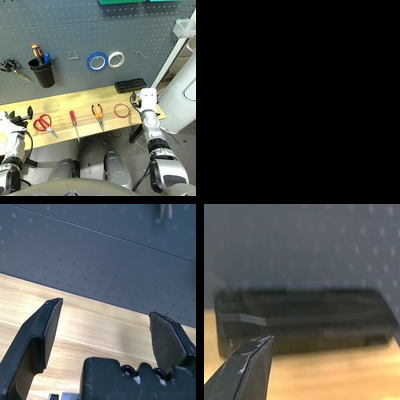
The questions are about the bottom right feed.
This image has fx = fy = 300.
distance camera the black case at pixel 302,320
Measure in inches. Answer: The black case at pixel 302,320 has a depth from the camera of 12.5 in.
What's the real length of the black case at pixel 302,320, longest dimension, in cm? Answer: At full length, the black case at pixel 302,320 measures close to 19.9 cm.
